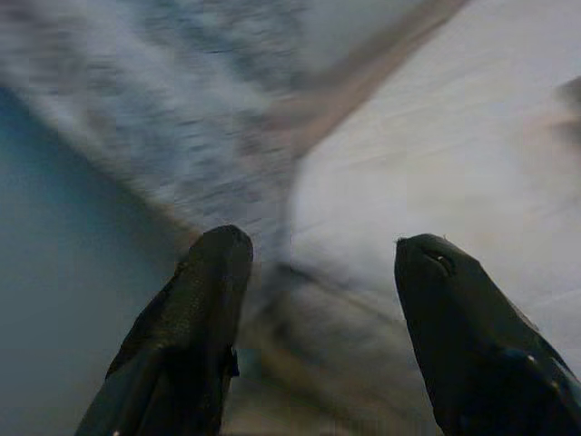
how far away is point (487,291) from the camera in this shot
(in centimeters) 6.9 centimeters, roughly.
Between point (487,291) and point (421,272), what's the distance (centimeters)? Estimated: 1.7 centimeters.
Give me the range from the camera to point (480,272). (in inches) I'd estimate 2.9 inches.
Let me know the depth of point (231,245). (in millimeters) 85 millimeters or so.
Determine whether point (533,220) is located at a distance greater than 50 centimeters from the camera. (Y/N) N
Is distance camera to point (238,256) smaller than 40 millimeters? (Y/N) N
